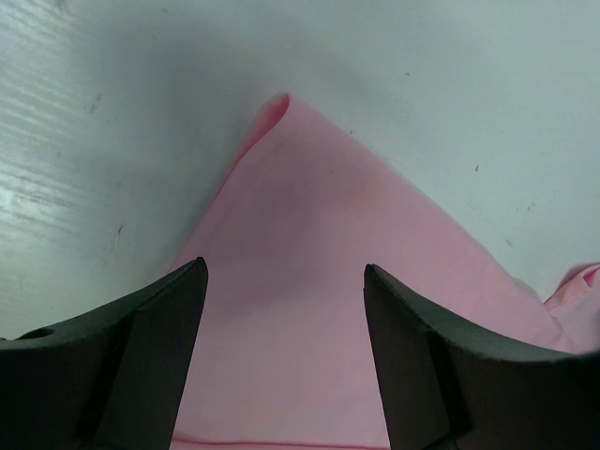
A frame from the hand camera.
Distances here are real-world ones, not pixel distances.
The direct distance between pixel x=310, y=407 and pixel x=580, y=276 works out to 30.6 cm.
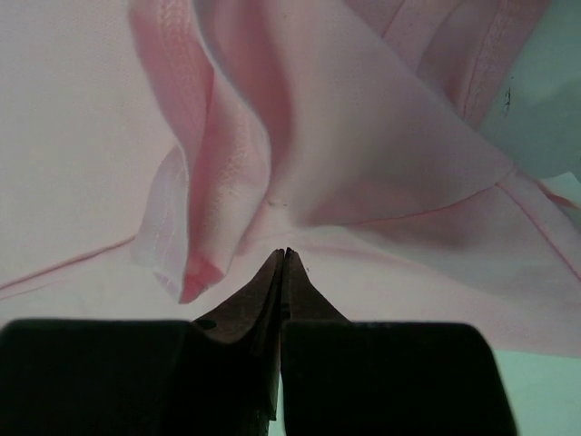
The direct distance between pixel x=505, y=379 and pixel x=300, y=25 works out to 22.8 cm.
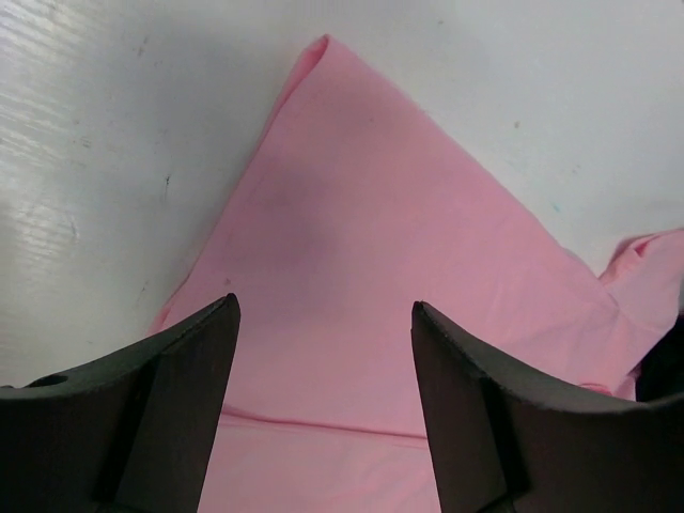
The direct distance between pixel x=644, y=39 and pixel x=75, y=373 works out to 40.5 cm.
